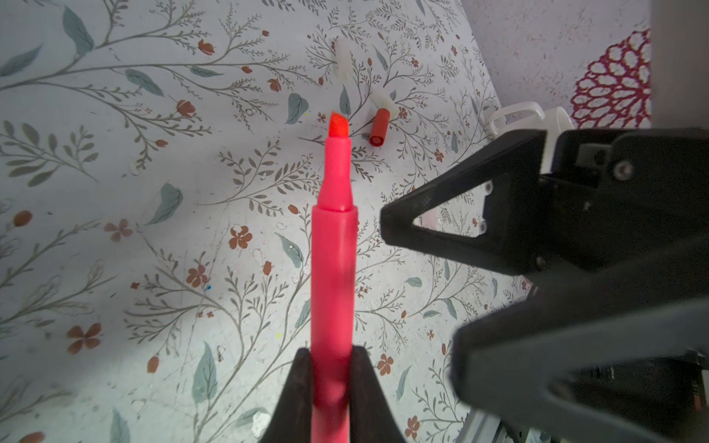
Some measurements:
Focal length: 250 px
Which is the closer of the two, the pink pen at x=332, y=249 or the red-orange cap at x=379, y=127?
the pink pen

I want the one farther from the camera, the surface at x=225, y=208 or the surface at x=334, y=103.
the surface at x=334, y=103

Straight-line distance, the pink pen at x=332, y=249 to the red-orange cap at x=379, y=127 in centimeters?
21.8 centimeters

